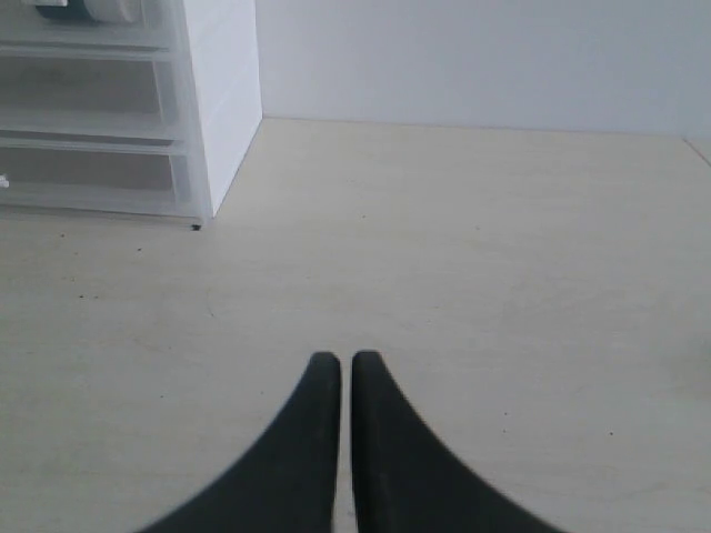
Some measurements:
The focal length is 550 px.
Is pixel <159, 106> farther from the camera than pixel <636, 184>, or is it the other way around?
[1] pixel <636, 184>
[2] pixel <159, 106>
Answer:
[1]
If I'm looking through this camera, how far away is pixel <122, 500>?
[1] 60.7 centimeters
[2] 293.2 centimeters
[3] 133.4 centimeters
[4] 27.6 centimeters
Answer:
[4]
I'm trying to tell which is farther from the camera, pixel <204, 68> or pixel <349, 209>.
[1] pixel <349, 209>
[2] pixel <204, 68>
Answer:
[1]
